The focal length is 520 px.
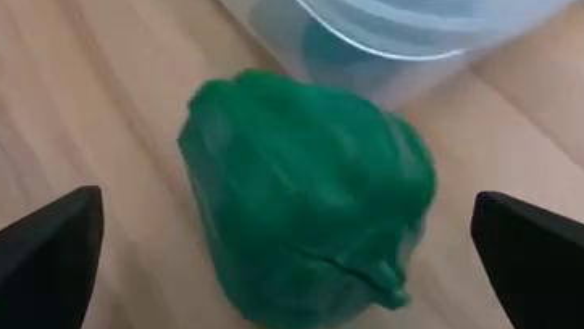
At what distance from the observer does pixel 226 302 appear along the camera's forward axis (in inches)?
4.85

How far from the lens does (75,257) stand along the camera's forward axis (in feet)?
0.290

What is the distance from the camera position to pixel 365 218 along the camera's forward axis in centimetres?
9.3

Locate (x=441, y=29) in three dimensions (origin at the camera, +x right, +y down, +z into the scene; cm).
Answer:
(2.2, -2.0, 8.0)

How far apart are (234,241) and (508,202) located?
54 mm

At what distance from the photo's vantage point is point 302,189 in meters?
0.092

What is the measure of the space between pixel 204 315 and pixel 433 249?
0.057 metres

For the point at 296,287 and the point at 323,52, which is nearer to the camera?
the point at 296,287

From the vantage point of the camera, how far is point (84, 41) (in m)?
0.149

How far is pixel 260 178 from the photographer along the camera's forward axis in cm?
9.5

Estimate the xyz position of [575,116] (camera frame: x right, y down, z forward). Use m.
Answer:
(0.078, -0.014, 0.153)

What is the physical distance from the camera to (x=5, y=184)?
12.9 centimetres

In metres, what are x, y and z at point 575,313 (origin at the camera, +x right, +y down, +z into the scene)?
(0.044, 0.023, 0.089)

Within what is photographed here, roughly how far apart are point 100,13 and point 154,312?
0.091 metres

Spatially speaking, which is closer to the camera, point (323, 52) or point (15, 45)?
point (323, 52)

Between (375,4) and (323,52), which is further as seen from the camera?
(323,52)

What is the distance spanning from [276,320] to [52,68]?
97 millimetres

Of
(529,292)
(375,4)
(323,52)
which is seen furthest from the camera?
(323,52)

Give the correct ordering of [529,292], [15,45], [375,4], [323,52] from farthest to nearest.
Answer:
[15,45] → [323,52] → [529,292] → [375,4]

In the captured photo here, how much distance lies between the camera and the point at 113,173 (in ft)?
0.437

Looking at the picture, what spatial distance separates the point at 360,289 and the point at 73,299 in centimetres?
5.0

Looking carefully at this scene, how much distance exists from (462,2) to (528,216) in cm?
4.3

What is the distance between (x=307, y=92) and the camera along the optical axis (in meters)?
0.100
